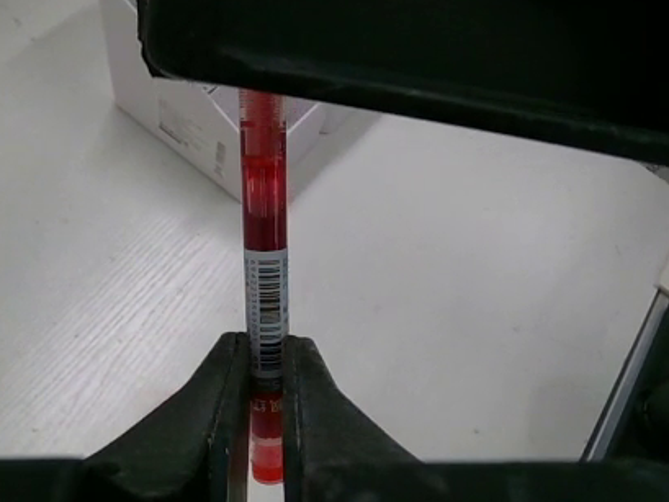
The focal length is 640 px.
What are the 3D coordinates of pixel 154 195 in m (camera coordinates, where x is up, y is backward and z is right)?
(0.041, -0.467, -0.133)

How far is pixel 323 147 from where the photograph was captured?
1.714 ft

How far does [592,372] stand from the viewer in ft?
1.61

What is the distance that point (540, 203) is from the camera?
55.2 cm

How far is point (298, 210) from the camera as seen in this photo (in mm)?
492

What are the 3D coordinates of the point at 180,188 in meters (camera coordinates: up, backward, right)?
(0.046, -0.475, -0.115)

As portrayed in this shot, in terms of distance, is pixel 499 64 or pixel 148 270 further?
pixel 148 270

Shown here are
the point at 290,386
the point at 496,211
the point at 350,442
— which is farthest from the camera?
the point at 496,211

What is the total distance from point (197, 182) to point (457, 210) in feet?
0.69

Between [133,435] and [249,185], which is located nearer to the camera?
[133,435]

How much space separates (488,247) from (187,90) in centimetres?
26.2

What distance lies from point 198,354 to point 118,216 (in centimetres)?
11.7

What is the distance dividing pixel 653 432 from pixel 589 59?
1.475 ft

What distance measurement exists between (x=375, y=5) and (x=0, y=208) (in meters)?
0.42

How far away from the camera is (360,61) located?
0.277 ft

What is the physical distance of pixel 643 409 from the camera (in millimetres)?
474

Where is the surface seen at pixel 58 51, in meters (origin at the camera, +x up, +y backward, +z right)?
(0.159, -0.502, -0.220)

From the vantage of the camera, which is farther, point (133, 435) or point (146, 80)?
point (146, 80)

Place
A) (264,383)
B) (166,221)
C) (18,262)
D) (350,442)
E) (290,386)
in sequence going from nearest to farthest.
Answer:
(350,442) < (290,386) < (264,383) < (18,262) < (166,221)

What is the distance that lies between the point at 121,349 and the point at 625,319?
38.8cm

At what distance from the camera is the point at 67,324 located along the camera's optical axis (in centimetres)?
41.1

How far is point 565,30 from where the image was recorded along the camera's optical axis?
88 mm

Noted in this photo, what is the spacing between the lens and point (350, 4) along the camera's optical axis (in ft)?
0.27
